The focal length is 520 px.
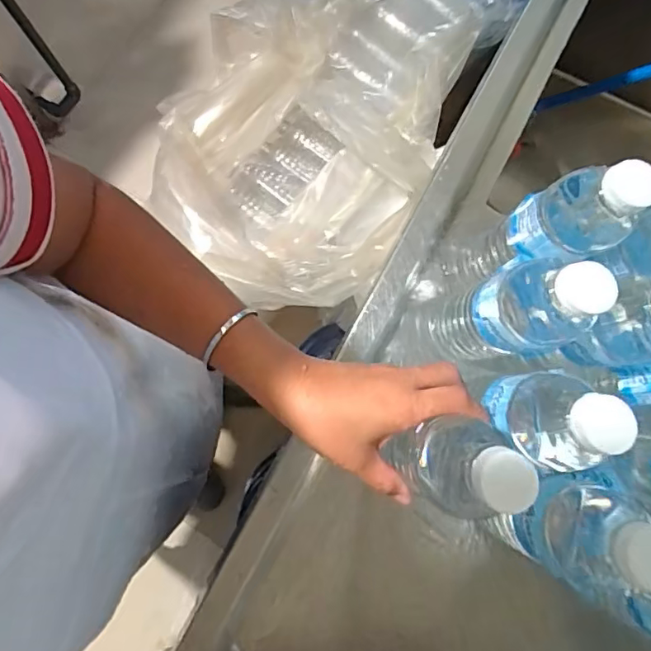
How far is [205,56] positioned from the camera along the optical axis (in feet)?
5.103

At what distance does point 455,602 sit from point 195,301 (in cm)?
34.4

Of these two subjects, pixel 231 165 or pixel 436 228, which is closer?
pixel 436 228

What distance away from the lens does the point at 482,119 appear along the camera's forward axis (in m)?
0.532

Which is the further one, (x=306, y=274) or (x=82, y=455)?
(x=306, y=274)

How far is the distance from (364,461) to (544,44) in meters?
0.498

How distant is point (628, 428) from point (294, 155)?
0.903m

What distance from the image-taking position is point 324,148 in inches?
42.76

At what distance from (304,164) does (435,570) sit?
825 millimetres

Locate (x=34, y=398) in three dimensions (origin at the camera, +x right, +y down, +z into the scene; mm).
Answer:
(-120, 28, 211)

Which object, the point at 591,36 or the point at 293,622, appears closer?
the point at 293,622

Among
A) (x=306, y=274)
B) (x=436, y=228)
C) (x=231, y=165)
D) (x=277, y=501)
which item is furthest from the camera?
(x=231, y=165)

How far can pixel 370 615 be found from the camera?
0.482 metres

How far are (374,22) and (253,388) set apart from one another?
80.9 cm

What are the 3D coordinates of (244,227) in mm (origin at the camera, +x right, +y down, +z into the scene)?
(-148, -181, 914)

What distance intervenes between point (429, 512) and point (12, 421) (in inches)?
14.67

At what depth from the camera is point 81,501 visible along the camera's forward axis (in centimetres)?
25.4

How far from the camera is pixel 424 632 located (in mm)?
493

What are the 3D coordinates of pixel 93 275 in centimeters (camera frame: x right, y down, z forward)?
(-16.5, -3.7, 35.6)

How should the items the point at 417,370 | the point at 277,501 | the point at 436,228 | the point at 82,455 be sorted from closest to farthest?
the point at 82,455 → the point at 417,370 → the point at 277,501 → the point at 436,228

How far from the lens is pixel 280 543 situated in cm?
46.9

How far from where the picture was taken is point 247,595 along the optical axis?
45.8 cm

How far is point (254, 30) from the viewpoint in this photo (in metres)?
0.840
